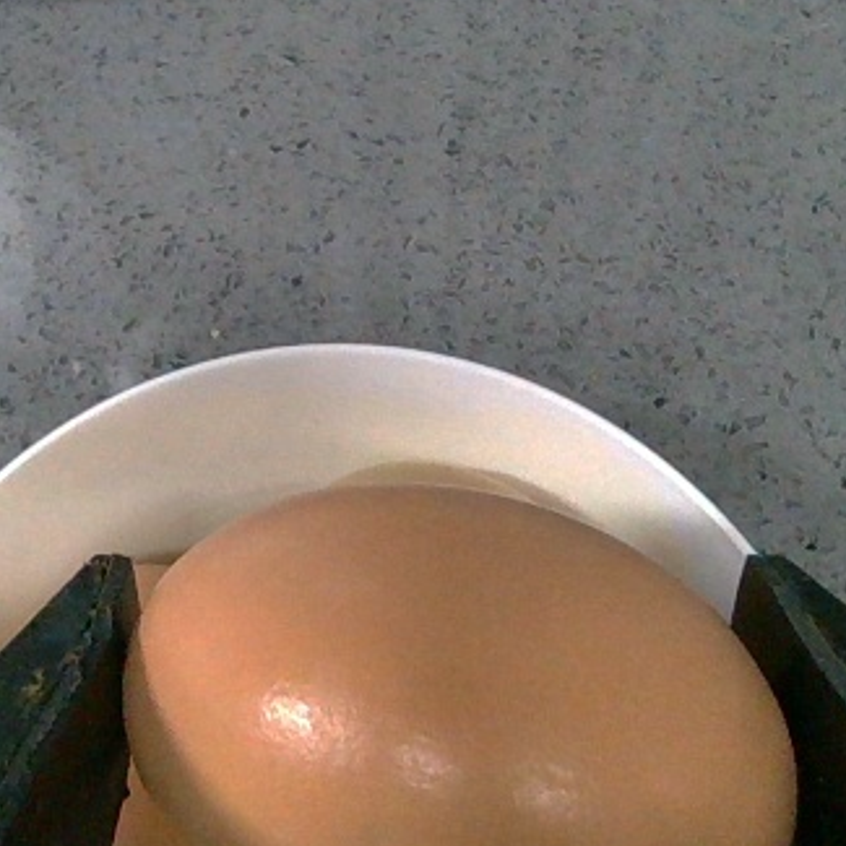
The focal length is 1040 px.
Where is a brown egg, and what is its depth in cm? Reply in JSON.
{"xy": [443, 730], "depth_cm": 7.6}
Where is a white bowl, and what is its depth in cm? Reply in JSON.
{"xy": [217, 438], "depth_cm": 15.0}
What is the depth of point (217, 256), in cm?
22.6
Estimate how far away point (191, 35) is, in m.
0.274
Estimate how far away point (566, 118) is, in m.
0.250
